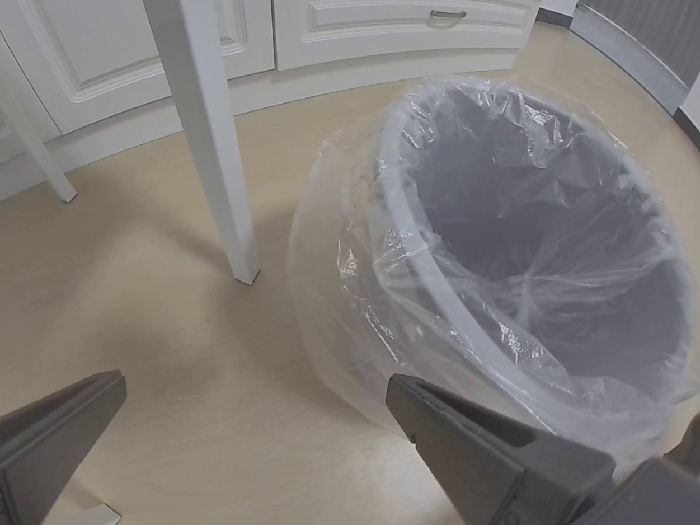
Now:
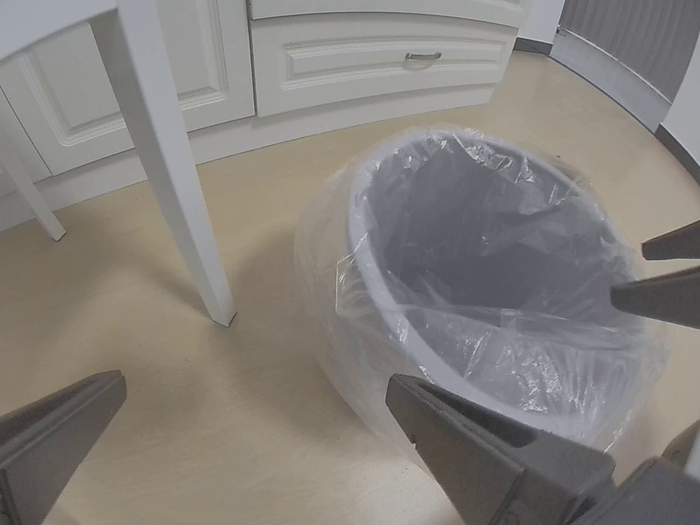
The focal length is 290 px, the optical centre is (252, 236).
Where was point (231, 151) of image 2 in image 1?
[249, 107]
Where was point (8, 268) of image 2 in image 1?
[18, 233]
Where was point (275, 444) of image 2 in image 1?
[303, 407]
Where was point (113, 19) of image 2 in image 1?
out of view
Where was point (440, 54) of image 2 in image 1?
[465, 13]
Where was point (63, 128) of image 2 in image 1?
[73, 83]
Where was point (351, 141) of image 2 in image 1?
[374, 99]
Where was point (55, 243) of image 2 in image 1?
[66, 205]
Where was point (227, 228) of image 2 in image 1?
[247, 184]
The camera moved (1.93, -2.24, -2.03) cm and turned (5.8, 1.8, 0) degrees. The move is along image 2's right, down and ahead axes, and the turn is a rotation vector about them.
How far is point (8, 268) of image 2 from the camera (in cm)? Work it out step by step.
In image 1: (18, 233)
Lens distortion: too large to triangulate
Estimated depth: about 44.8 cm
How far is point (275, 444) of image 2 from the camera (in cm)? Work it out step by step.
In image 1: (303, 407)
Lens distortion: too large to triangulate
Estimated depth: about 27.7 cm
